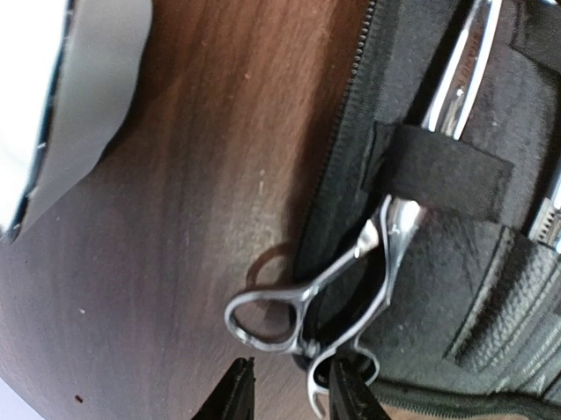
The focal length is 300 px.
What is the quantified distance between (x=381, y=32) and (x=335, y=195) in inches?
1.72

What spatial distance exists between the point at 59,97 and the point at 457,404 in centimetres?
16.2

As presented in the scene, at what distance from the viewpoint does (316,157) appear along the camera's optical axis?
83 millimetres

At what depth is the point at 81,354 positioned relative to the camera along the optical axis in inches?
5.97

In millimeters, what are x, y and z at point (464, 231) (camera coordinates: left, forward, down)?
(-52, 73, 6)

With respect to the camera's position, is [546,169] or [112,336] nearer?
[546,169]

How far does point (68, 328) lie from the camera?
5.71 inches

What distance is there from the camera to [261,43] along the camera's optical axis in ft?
0.249

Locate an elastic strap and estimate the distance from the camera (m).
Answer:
(439,171), 0.066 m

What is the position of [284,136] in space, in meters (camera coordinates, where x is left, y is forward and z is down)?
(-0.001, 0.083, -0.021)

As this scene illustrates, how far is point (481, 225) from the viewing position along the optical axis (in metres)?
0.071

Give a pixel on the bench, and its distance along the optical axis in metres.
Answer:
(202, 193), 0.094 metres

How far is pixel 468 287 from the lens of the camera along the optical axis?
77mm

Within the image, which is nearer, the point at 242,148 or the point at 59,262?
the point at 242,148

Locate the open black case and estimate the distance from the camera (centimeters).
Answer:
(492,290), 7.5 centimeters

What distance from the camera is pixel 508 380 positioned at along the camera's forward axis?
0.084 m

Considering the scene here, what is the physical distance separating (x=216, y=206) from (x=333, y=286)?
45 mm

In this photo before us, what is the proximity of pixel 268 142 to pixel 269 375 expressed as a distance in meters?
0.097

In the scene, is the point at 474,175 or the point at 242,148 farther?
the point at 242,148

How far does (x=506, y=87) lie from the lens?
5.9 centimetres
